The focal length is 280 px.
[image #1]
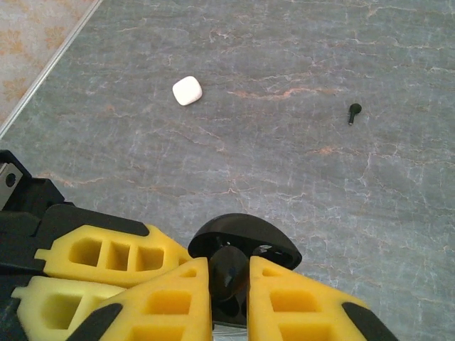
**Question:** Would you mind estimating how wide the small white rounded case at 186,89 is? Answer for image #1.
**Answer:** The small white rounded case at 186,89 is approximately 4.7 cm in width.

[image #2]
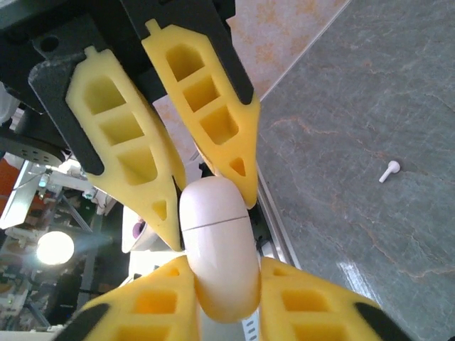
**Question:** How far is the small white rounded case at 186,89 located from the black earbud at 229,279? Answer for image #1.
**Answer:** The distance from the small white rounded case at 186,89 to the black earbud at 229,279 is 41.7 cm.

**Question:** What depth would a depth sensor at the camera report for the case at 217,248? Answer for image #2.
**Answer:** The estimated depth of the case at 217,248 from the camera is 7.6 cm.

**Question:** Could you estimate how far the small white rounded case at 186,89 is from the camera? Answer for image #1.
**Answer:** The depth of the small white rounded case at 186,89 is 45.9 cm.

